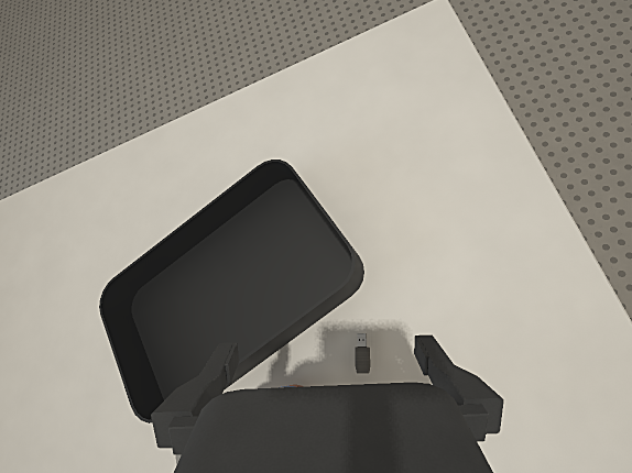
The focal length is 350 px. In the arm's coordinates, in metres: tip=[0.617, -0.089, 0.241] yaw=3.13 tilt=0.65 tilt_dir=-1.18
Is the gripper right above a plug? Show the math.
Plug: at (362, 354)
Spot straight below the gripper: (370, 350)
Gap right in the image: about -0.006 m
Gap up in the image: about -0.004 m
Image right, in the arm's axes = (cos(yaw), sin(yaw)) = (cos(3.13), sin(3.13)) = (-1.000, 0.012)
Image up, in the arm's axes = (-sin(yaw), cos(yaw)) = (-0.012, -1.000)
Move = gap right * image right + gap up * image up = -0.006 * (-1.000, 0.012) + (-0.004) * (-0.012, -1.000) = (0.006, 0.004) m
Target = tip + move = (0.617, -0.089) + (0.006, 0.004) = (0.623, -0.085) m
Distance to move = sqrt(0.006^2 + 0.004^2) = 0.007 m
Lined up (within 0.02 m)? 0.007 < 0.02, so yes
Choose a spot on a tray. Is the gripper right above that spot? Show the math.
Tray: at (227, 285)
Spot straight below the gripper: (370, 350)
Gap right in the image: about -0.152 m
Gap up in the image: about 0.073 m
Image right, in the arm's axes = (cos(yaw), sin(yaw)) = (cos(3.13), sin(3.13)) = (-1.000, 0.012)
Image up, in the arm's axes = (-sin(yaw), cos(yaw)) = (-0.012, -1.000)
Move = gap right * image right + gap up * image up = -0.152 * (-1.000, 0.012) + 0.073 * (-0.012, -1.000) = (0.151, -0.075) m
Target = tip + move = (0.617, -0.089) + (0.151, -0.075) = (0.768, -0.164) m
Distance to move = sqrt(0.151^2 + (-0.075)^2) = 0.169 m
Lined up (within 0.02 m)? 0.169 >= 0.02, so no
